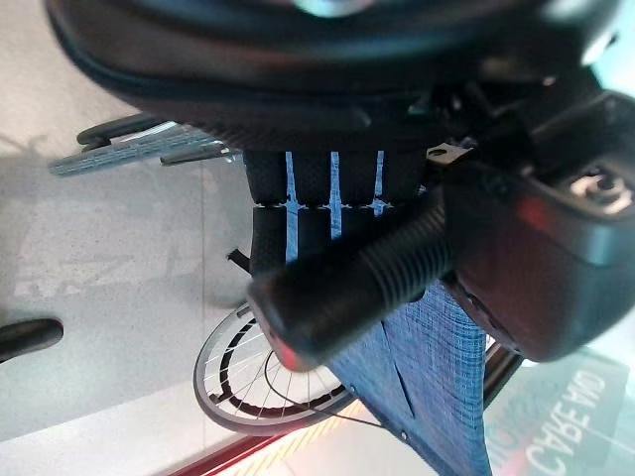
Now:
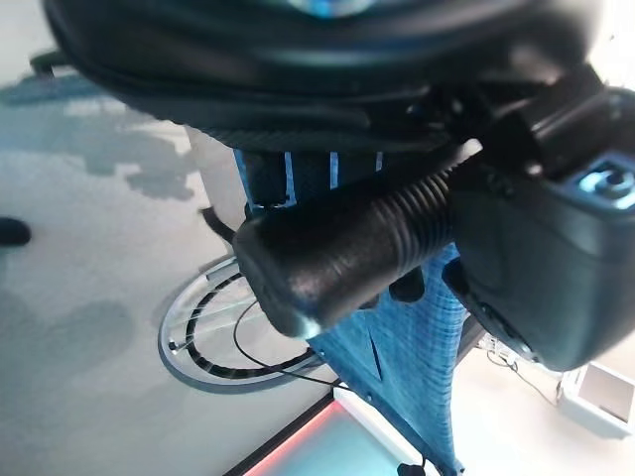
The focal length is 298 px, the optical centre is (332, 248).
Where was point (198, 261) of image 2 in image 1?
[229, 299]
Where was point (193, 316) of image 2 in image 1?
[223, 356]
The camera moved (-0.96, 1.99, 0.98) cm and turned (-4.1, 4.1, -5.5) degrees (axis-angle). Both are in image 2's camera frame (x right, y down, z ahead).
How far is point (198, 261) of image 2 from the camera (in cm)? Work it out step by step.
Same point in image 1: (229, 299)
Lens distortion: small
Corrected for the turn = (229, 299) rotated by (4.1, -4.1, 5.5) degrees = (202, 267)
Shift in y = 267 − 261 = 6 px, too small to triangulate
Estimated depth ≈ 82.7 cm
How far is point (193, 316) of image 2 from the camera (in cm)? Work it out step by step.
Same point in image 1: (223, 356)
Lens distortion: small
Corrected for the turn = (223, 356) rotated by (4.1, -4.1, 5.5) degrees = (192, 323)
Shift in y = 323 − 316 = 7 px, too small to triangulate
Estimated depth ≈ 70.1 cm
